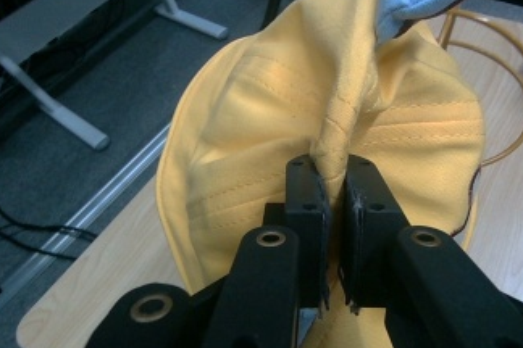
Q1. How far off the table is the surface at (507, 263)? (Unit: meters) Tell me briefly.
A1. It's 0.000 m up.

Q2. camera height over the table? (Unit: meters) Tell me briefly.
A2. The camera is at 0.417 m.

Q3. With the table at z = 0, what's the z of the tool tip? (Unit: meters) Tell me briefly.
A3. I'd estimate 0.316 m.

